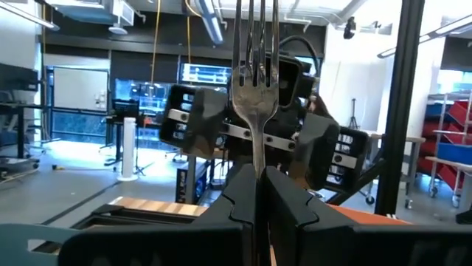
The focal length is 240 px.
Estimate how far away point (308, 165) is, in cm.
18.9
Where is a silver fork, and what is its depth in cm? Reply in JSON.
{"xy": [254, 96], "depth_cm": 10.9}
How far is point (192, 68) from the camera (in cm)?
443.3
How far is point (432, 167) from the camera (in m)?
3.466
